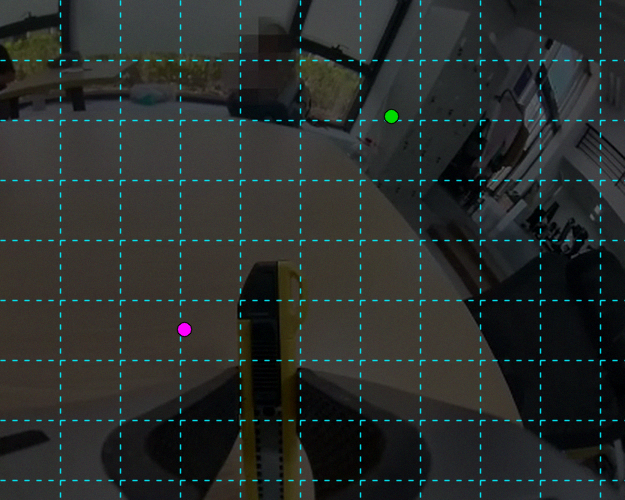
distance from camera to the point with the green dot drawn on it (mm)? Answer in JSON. {"estimate_mm": 1839}
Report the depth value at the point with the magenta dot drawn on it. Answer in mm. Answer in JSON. {"estimate_mm": 182}
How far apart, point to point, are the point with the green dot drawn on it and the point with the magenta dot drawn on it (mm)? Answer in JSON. {"estimate_mm": 2205}
